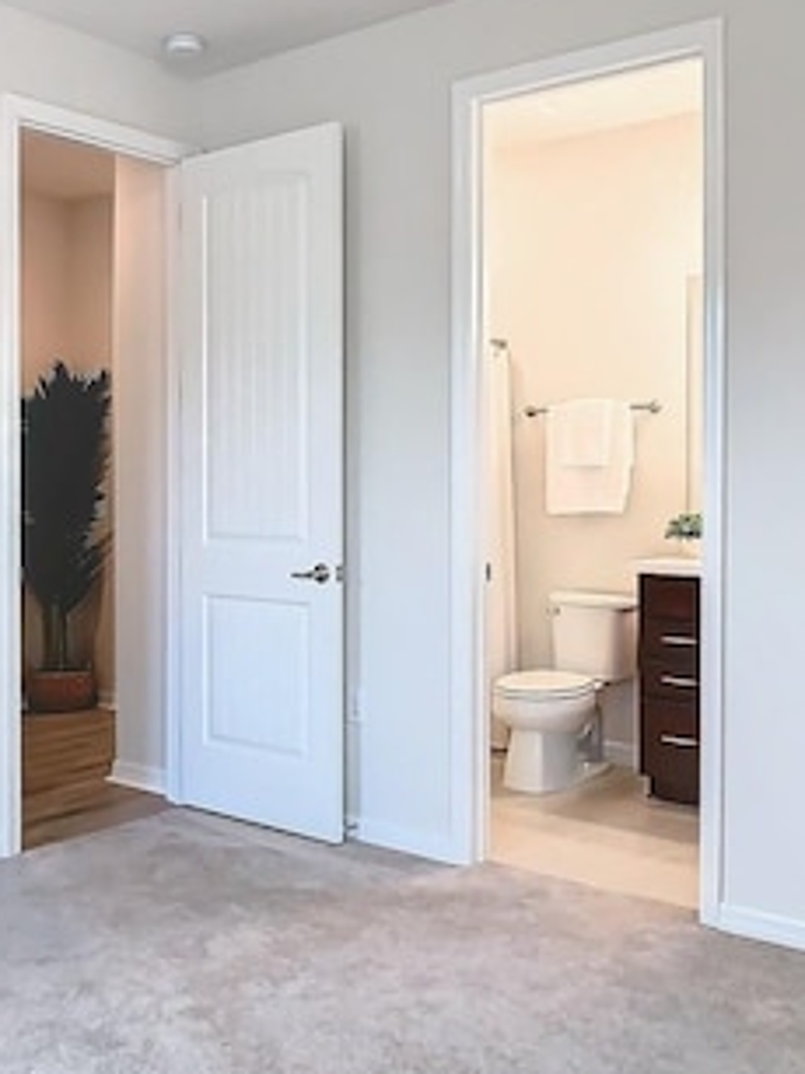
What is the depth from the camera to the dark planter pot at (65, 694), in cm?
616.8
